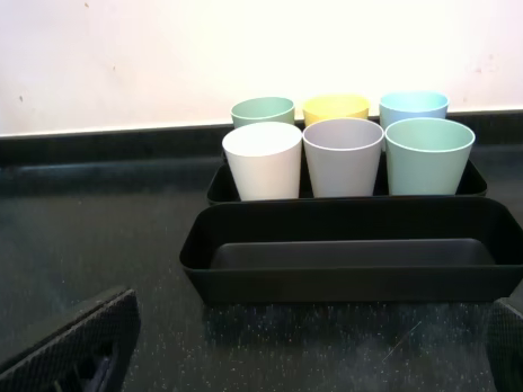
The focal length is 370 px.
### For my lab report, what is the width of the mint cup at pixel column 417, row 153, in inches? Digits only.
2.6

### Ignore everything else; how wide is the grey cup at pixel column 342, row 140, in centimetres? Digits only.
6.3

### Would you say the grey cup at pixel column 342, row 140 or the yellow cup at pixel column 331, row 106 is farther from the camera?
yellow cup

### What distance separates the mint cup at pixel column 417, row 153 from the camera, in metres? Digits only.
0.294

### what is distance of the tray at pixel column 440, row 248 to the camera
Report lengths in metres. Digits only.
0.321

